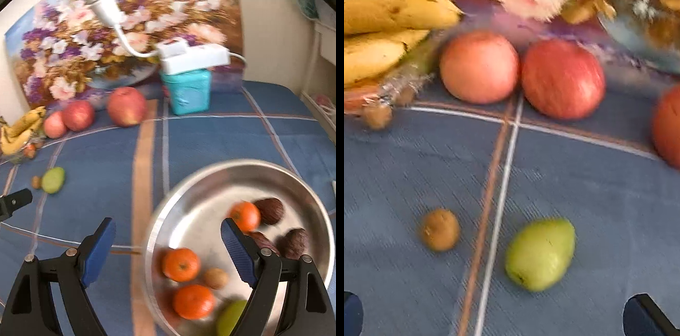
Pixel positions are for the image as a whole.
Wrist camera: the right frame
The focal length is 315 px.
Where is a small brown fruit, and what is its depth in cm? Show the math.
Pixel: (440, 230)
Edges: (433, 210), (446, 250)
Size in pixels = √((446 − 433)² + (250 − 210)²) = 42 px
True size ≈ 2.8 cm
Distance from the camera = focal length × true size / size in pixels = 315 × 2.8 / 42 = 21.0 cm
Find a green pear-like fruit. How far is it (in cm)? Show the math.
Pixel: (540, 254)
Edges: (522, 287), (557, 217)
Size in pixels = √((557 − 522)² + (287 − 217)²) = 78 px
True size ≈ 4.9 cm
Distance from the camera = focal length × true size / size in pixels = 315 × 4.9 / 78 = 19.8 cm
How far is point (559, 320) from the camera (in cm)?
19.1
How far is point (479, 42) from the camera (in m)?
0.247
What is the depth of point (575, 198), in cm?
23.6
